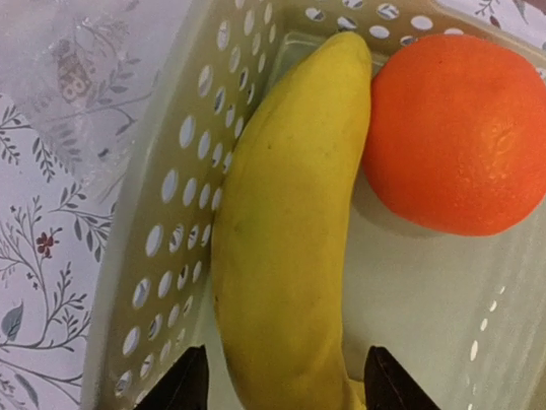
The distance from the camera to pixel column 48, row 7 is 14.8cm.
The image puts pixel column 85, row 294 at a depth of 15.9cm.
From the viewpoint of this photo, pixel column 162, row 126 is 7.5cm away.
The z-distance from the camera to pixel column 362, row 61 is 9.8cm.
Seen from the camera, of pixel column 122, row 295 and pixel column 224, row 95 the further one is pixel column 224, row 95.
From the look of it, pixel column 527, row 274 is 14.2cm from the camera.
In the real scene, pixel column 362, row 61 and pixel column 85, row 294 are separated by 16.7cm, point to point.
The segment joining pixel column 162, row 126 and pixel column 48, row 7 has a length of 16.0cm.
